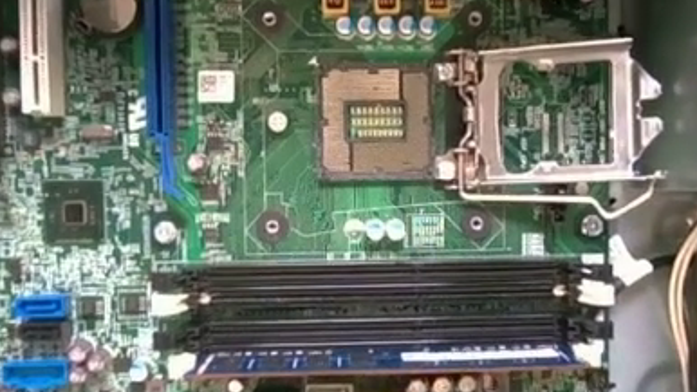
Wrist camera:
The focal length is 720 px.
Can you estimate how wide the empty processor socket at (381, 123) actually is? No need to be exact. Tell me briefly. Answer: Roughly 39 millimeters.
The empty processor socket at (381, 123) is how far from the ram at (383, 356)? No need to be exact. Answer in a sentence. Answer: The distance is about 84 millimeters.
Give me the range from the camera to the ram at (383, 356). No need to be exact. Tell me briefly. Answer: About 250 millimeters from the camera.
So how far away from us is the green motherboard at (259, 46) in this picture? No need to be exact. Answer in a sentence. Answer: I'd estimate 260 millimeters.
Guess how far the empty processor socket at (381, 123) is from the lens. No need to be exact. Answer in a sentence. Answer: The empty processor socket at (381, 123) sits about 261 millimeters away.
